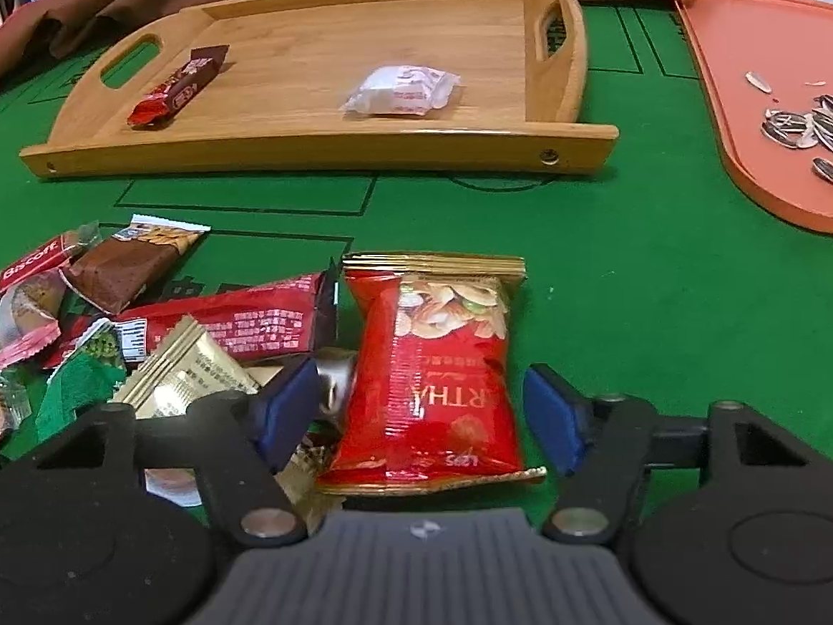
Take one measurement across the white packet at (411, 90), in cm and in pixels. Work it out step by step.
True size ≈ 5.4 cm
Endpoints: (354, 90), (454, 90)
Size in the image = 454 - 354 = 100 px
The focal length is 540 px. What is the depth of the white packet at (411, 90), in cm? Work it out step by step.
Distance from the camera = focal length · true size / size in the image = 540 · 5.4 / 100 = 29.2 cm
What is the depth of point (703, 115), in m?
0.288
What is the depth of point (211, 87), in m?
0.350
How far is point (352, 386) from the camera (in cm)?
15.6
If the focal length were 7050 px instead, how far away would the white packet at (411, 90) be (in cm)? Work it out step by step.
Distance from the camera = focal length · true size / size in the image = 7050 · 5.4 / 100 = 380.7 cm
